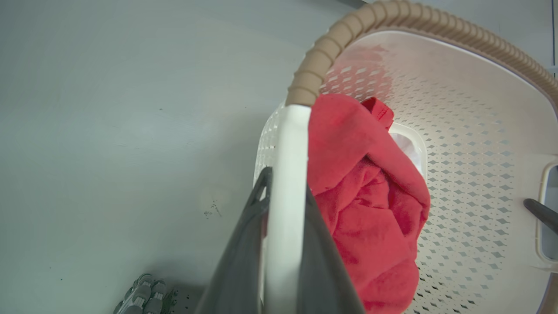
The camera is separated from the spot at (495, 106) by 17 cm.
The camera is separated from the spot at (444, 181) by 25 cm.
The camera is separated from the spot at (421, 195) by 16 cm.
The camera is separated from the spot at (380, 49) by 13 cm.
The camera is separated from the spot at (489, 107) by 18 cm.
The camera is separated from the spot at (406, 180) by 16 cm.
